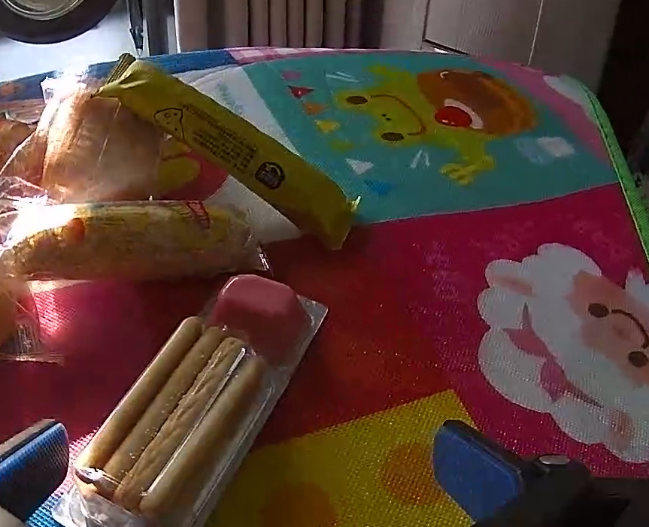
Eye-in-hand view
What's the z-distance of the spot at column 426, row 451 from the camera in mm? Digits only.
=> 178
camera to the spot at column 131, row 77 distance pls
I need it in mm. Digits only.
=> 241
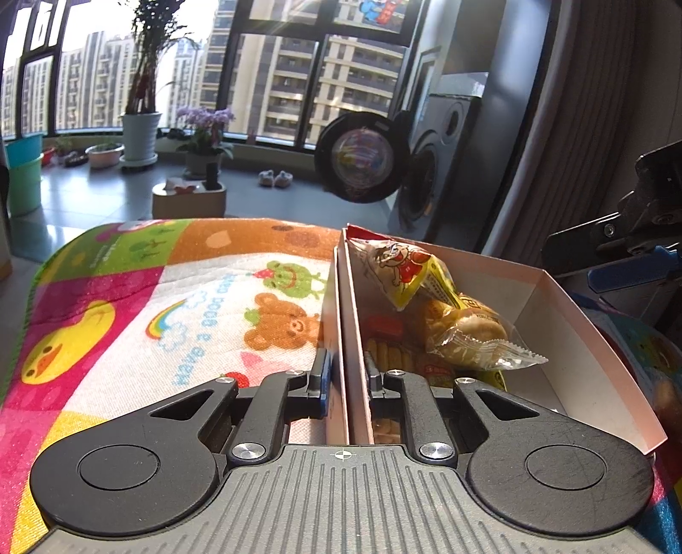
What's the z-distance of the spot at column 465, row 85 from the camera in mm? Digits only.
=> 1118
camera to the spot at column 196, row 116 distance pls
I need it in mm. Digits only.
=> 1788
